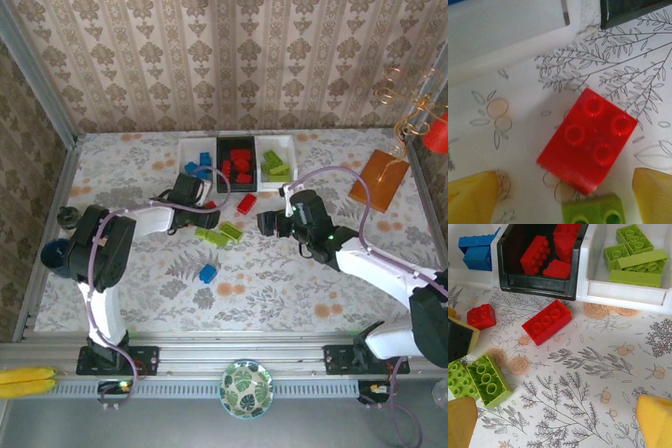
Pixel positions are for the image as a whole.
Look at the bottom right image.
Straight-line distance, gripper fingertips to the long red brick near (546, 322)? The fingertips are 169 mm from the long red brick near (546, 322).
